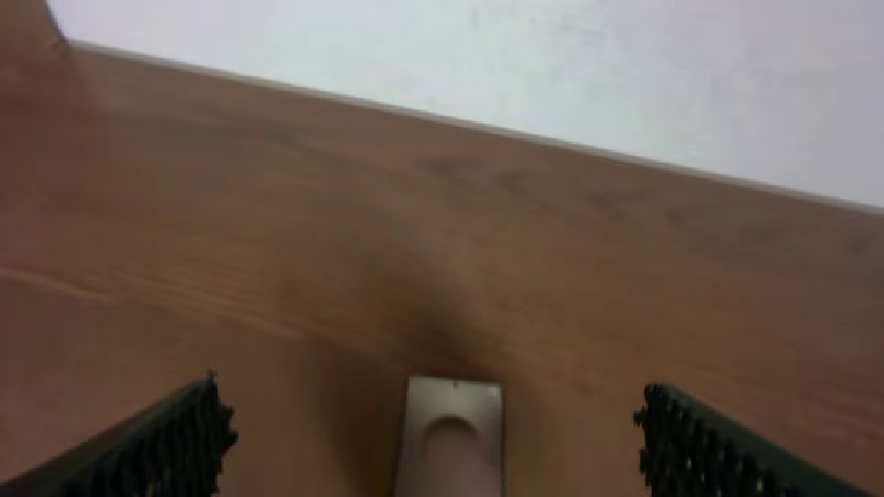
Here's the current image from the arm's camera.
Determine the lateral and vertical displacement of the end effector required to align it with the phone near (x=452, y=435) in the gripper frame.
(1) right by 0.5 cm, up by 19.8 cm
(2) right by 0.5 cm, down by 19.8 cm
(2)
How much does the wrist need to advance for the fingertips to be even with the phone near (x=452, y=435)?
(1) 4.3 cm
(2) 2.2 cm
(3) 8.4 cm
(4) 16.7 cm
(4)
